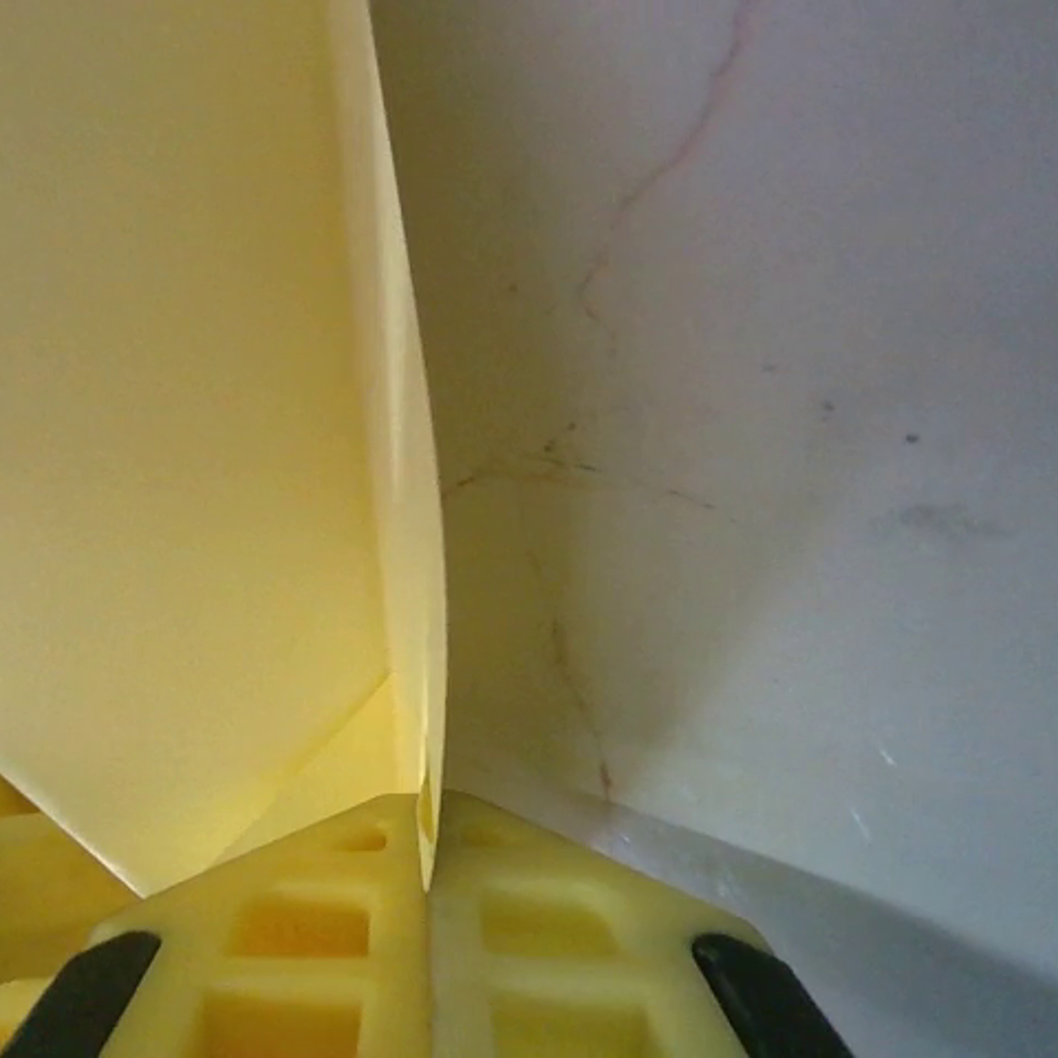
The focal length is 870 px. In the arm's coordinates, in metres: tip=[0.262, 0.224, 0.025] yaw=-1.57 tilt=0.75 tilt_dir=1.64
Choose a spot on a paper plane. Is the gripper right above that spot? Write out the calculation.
Paper plane: pixel (47, 395)
Going straight down, the gripper lands at: (508, 769)
Error right in the picture: about -0.042 m
Error up in the picture: about 0.044 m
Picture right, in the arm's axes = (cos(yaw), sin(yaw)) = (cos(-1.57), sin(-1.57)) = (0.001, -1.000)
Picture up, in the arm's axes = (-sin(yaw), cos(yaw)) = (1.000, 0.001)
Move = error right * picture right + error up * picture up = -0.042 * (0.001, -1.000) + 0.044 * (1.000, 0.001) = (0.044, 0.042) m
Goal = tip + move = (0.262, 0.224) + (0.044, 0.042) = (0.306, 0.266) m
Length of the move = sqrt(0.044^2 + 0.042^2) = 0.061 m
Lined up (within 0.02 m)? 0.061 >= 0.02, so no
